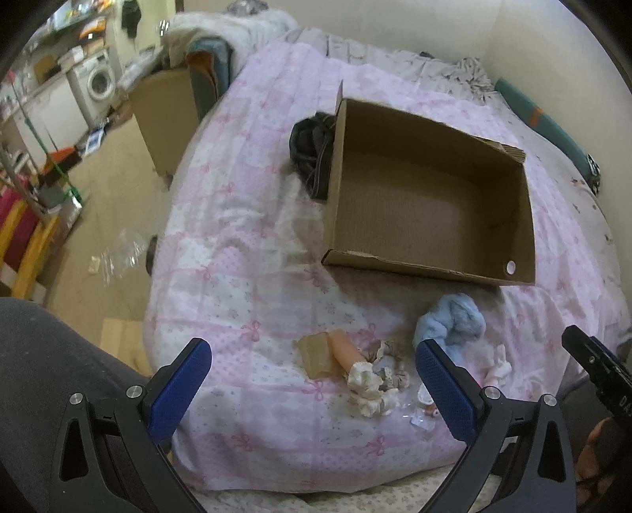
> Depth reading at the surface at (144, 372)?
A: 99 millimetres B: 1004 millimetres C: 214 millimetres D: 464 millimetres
D
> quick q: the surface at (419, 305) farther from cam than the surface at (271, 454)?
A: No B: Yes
B
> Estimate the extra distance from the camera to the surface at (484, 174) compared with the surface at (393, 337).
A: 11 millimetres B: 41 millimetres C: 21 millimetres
B
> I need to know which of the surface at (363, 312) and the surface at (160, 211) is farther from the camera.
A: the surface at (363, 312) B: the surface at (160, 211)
B
